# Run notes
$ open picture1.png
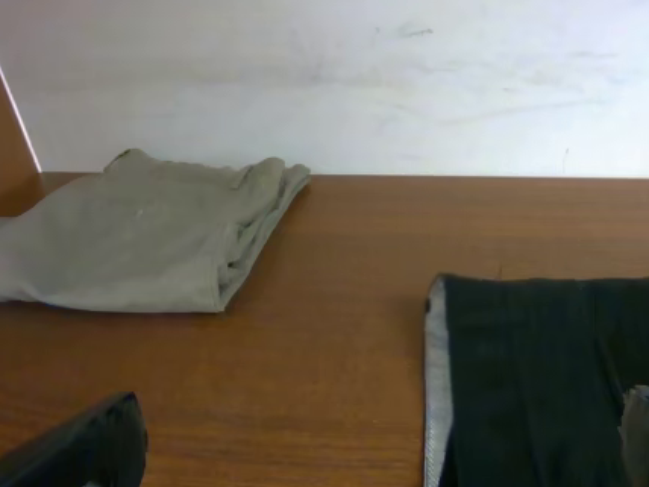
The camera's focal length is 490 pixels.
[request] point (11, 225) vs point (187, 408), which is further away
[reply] point (11, 225)
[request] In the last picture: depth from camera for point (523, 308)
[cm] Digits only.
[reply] 35.9
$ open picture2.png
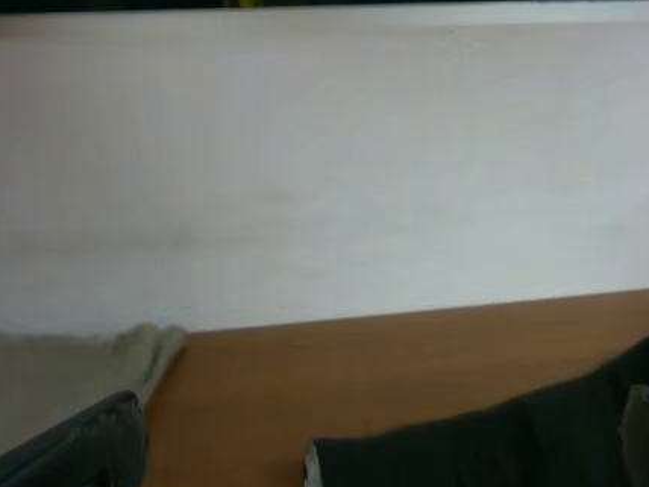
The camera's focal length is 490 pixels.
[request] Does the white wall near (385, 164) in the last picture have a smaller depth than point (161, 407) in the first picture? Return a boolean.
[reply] false
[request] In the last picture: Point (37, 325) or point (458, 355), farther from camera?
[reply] point (37, 325)
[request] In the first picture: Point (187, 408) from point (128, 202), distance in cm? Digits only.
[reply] 28.3
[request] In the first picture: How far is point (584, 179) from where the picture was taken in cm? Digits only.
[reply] 56.9
